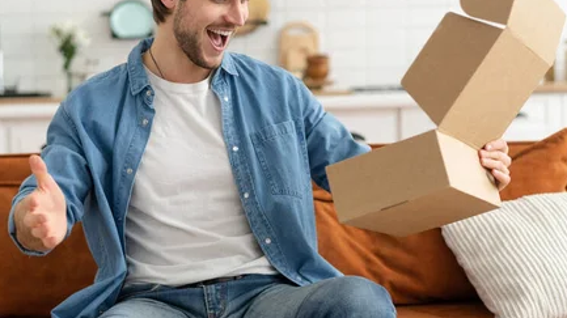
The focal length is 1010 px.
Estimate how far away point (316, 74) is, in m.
4.77
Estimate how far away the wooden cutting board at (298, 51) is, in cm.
527.3
